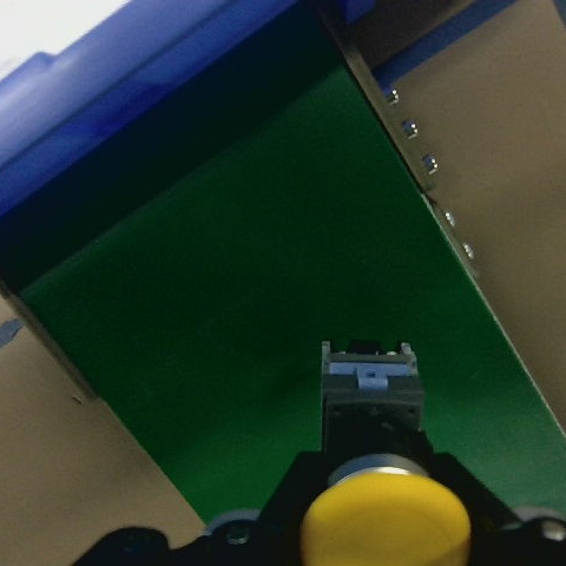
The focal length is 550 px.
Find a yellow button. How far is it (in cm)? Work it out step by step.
Position in the image: (375, 519)
Edge pixels: (304, 519), (468, 519)
Apparent size = 468 - 304 = 164 px
Real size ≈ 3.5 cm
Depth = focal length × real size / apparent size = 550 × 3.5 / 164 = 11.7 cm
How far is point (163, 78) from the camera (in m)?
0.16
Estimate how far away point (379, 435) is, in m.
0.14
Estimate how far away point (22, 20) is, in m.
0.22
